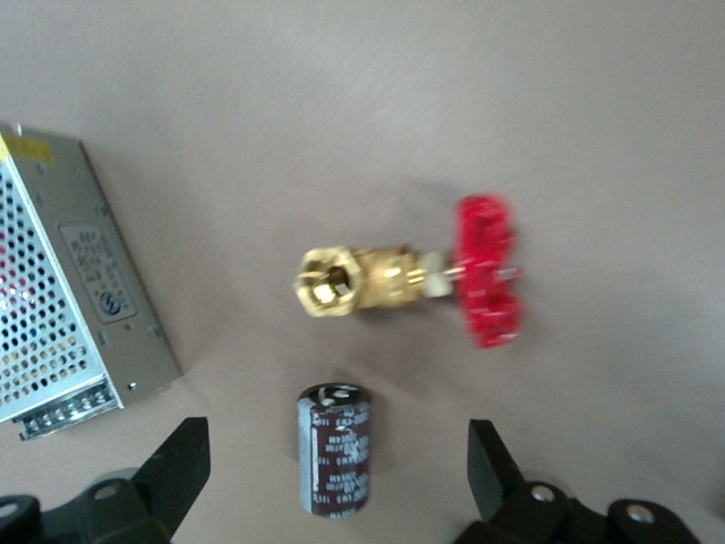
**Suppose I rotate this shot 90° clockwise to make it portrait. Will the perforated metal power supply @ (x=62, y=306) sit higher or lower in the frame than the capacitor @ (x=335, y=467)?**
higher

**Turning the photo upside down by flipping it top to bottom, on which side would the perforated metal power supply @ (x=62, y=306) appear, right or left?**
left

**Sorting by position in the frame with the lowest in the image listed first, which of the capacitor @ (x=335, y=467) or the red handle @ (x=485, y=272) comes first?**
the capacitor

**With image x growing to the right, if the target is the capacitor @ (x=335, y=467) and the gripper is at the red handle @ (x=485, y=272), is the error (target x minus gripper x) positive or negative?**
negative

